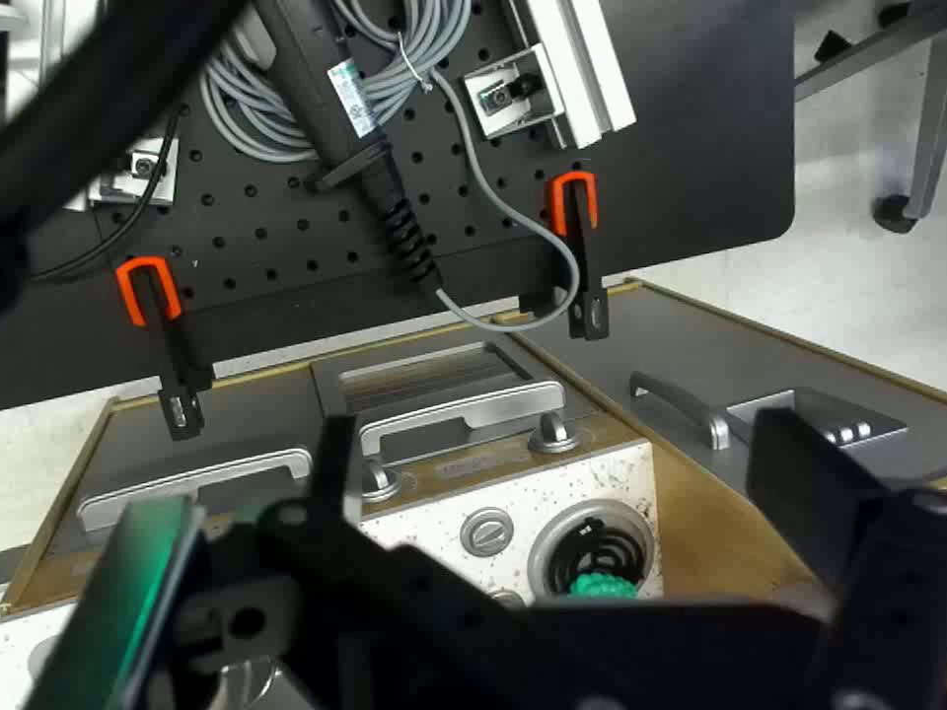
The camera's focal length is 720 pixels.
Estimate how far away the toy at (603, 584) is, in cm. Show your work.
Real size ≈ 6.9 cm
Endpoints: (569, 583), (637, 586)
Apparent size = √((637 − 569)² + (586 − 583)²) = 68 px
Depth = focal length × real size / apparent size = 720 × 6.9 / 68 = 73.1 cm
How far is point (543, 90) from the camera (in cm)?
41.0
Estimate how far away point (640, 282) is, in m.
1.292
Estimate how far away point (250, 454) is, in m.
0.843
